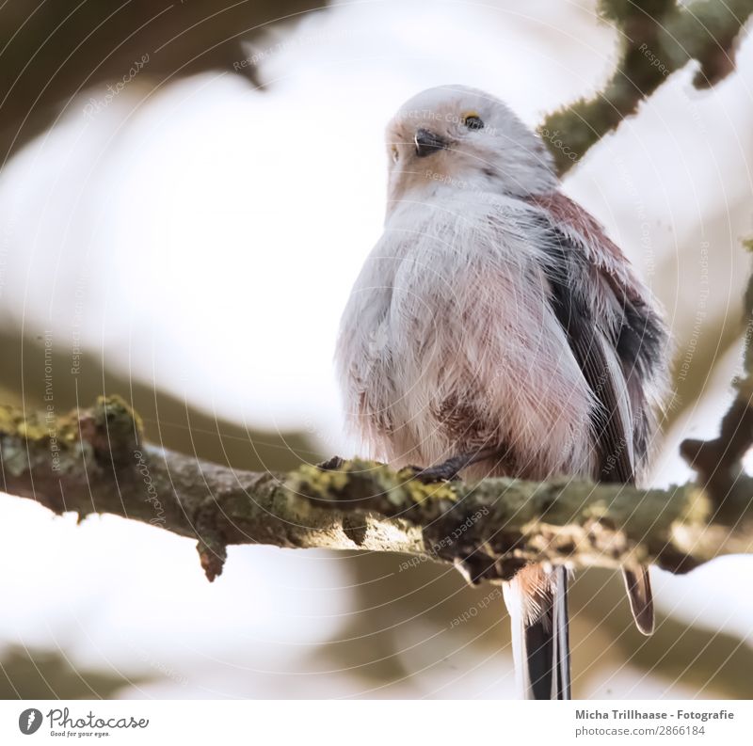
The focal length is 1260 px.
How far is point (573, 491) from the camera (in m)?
0.166
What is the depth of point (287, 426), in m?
0.206
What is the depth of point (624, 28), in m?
0.213
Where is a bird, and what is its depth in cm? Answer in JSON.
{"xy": [500, 339], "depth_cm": 19.5}
